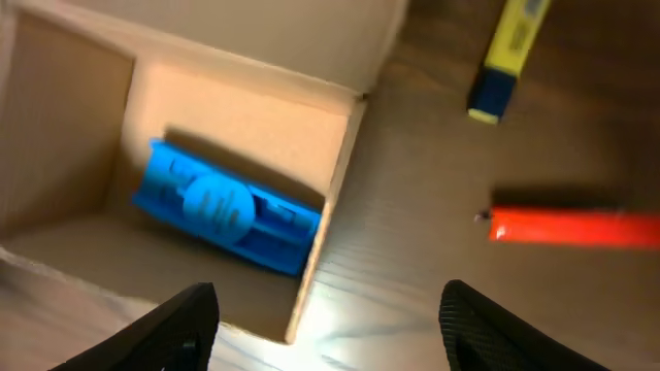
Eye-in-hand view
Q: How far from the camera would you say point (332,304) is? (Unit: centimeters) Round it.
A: The camera is 28 centimeters from point (332,304).
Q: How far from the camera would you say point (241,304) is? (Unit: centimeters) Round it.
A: The camera is 20 centimeters from point (241,304).
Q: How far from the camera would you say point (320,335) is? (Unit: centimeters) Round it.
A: The camera is 28 centimeters from point (320,335).
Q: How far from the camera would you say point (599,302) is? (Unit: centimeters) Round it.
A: The camera is 26 centimeters from point (599,302).
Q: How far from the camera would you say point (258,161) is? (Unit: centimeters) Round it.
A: The camera is 27 centimeters from point (258,161).
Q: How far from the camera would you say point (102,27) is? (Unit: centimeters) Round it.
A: The camera is 18 centimeters from point (102,27).
